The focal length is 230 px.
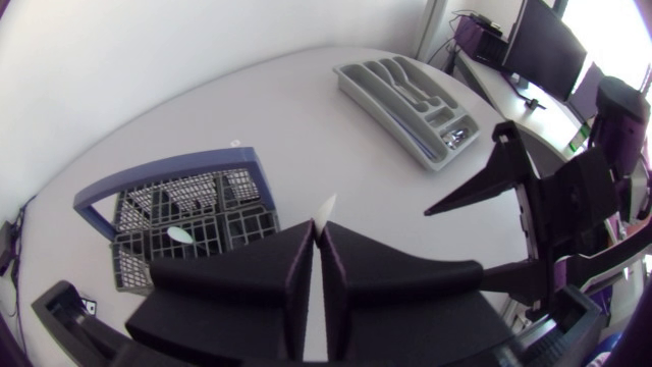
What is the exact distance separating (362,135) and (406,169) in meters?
0.12

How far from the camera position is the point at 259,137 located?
0.47 meters

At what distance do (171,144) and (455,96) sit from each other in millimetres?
848

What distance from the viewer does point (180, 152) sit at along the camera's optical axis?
1.405 ft

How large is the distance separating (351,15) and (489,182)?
2.789 feet

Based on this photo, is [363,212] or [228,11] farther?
[228,11]

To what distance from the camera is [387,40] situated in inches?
38.70

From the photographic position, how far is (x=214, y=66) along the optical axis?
57.2 centimetres

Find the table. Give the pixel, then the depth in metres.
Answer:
(256, 113), 0.510 metres

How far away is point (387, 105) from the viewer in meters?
0.56

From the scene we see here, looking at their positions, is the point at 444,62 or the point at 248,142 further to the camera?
the point at 444,62

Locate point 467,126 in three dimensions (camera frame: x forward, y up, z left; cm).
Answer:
(54.9, 11.2, -42.7)

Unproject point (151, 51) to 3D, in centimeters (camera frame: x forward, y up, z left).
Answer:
(40.8, 28.2, 40.6)

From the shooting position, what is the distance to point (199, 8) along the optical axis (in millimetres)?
417

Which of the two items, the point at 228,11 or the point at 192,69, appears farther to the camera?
the point at 192,69

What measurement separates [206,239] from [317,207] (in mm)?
205

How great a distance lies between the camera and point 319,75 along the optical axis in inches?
24.56

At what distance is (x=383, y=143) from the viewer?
489 millimetres
